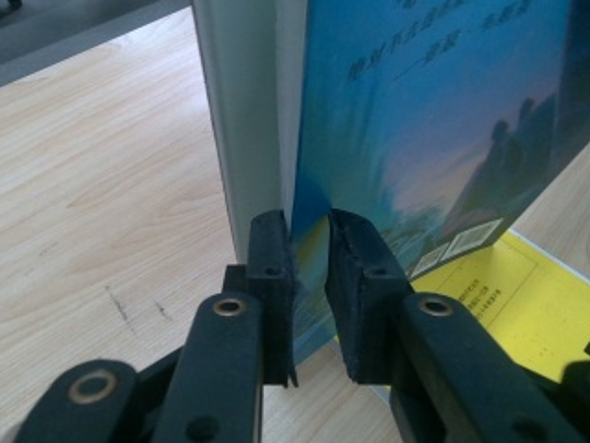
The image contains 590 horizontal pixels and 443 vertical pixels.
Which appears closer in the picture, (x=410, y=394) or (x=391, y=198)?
(x=410, y=394)

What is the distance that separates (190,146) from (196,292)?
0.134 m

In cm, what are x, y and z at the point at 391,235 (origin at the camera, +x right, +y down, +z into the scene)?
(3.9, 0.6, 16.6)

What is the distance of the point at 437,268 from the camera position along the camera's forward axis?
0.842ft

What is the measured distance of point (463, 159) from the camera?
0.466 ft

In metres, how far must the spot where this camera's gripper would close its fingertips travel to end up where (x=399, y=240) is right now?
0.075

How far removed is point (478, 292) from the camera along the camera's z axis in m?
0.249

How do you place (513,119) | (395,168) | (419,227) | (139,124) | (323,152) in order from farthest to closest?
(139,124) → (419,227) → (513,119) → (395,168) → (323,152)

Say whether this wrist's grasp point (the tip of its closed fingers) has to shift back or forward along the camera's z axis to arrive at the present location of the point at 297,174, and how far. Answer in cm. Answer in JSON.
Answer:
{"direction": "back", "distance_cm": 2.8}

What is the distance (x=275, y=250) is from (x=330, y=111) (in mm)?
30

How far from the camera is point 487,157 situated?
0.155 metres

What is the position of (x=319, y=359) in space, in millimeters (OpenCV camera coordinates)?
(14, 82, 240)

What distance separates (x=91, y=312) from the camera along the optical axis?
9.69 inches

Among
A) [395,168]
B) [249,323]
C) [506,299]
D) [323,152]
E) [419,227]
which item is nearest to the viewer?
[249,323]

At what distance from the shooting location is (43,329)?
0.782 feet

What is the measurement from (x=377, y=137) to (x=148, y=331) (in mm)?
205

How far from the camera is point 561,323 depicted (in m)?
0.241

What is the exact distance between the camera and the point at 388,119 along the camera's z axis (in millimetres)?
90

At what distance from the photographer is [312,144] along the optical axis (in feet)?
0.266

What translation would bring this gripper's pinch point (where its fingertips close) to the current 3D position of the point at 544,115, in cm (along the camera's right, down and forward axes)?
(8.6, -4.5, 3.3)

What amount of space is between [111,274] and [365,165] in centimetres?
22.2

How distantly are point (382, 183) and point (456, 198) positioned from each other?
0.246ft

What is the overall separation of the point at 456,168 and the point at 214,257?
176mm

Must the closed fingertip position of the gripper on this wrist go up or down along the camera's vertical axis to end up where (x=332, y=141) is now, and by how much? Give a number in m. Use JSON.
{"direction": "up", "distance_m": 0.024}

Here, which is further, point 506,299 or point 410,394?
point 506,299

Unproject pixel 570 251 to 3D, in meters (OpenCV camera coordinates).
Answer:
(0.191, 0.021, 0.291)

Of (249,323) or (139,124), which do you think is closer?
(249,323)
